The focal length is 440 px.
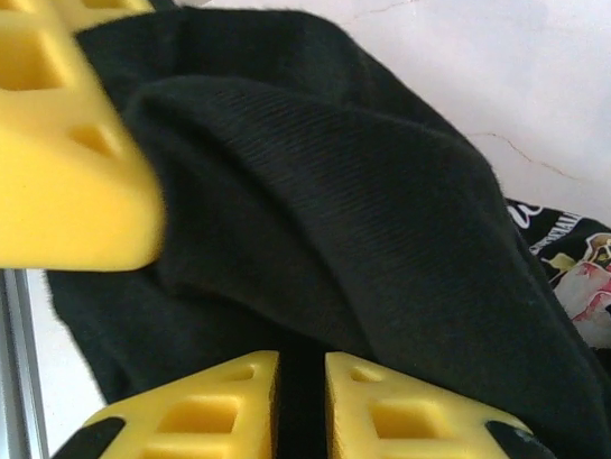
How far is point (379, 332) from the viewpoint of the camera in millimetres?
74

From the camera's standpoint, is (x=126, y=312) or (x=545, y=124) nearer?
(x=126, y=312)

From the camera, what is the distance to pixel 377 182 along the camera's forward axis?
6.2 cm

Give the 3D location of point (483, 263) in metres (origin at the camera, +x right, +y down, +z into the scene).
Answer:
(0.029, 0.005, 0.071)

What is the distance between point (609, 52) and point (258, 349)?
17.14 inches

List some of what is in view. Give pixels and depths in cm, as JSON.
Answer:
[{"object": "t-shirt", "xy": [367, 226], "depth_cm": 6.3}]

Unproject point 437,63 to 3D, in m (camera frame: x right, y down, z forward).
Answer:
(0.126, -0.158, 0.415)

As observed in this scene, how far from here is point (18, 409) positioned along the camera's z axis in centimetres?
32.6

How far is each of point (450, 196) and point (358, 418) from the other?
3.6cm

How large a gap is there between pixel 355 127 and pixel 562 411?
2.29 inches

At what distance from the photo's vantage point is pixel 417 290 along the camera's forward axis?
0.07 m

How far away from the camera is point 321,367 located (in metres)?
0.09

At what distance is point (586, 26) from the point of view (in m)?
0.40

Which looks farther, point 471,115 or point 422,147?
point 471,115

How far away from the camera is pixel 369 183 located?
0.06 metres

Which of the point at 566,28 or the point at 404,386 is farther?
the point at 566,28

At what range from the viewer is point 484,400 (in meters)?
0.07

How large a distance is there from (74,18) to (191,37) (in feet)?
0.06
